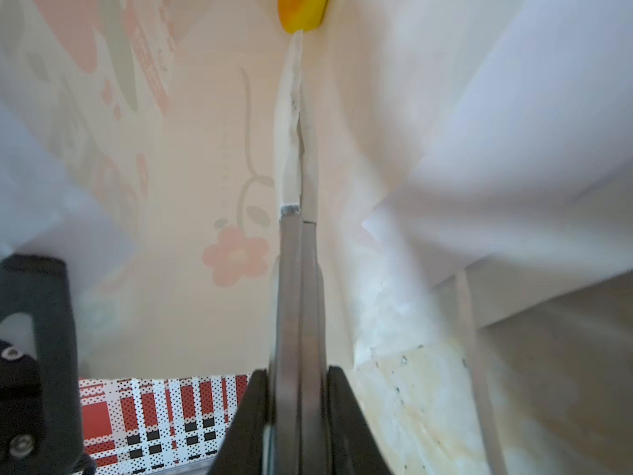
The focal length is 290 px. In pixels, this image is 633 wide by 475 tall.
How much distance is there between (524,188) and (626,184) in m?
0.019

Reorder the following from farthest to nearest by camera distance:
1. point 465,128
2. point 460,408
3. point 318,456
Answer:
point 460,408 → point 465,128 → point 318,456

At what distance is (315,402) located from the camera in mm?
74

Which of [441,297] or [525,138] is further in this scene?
[441,297]

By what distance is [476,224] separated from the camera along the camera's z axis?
0.097 metres

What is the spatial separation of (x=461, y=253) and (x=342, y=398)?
0.208ft

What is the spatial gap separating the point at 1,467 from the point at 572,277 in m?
0.180

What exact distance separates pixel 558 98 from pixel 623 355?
0.175ft

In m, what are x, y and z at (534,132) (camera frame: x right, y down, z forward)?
(0.052, -0.024, 0.075)

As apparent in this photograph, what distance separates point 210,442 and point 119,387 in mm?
211

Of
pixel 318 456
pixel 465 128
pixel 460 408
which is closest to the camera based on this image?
pixel 318 456

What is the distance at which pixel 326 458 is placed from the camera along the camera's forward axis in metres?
0.063

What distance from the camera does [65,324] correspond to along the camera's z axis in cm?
9.8

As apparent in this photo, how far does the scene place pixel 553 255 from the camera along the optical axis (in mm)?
78

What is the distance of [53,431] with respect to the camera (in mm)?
102

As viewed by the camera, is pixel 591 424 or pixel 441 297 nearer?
pixel 591 424

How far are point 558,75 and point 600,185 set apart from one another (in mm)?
24

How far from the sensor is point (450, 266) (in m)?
0.112

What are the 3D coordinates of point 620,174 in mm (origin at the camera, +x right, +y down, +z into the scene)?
(60, -12, 63)

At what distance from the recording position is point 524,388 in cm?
9.2

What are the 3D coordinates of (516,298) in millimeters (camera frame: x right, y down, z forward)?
(56, 16, 90)

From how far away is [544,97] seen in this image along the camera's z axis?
0.071 metres

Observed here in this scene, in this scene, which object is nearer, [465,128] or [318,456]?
[318,456]
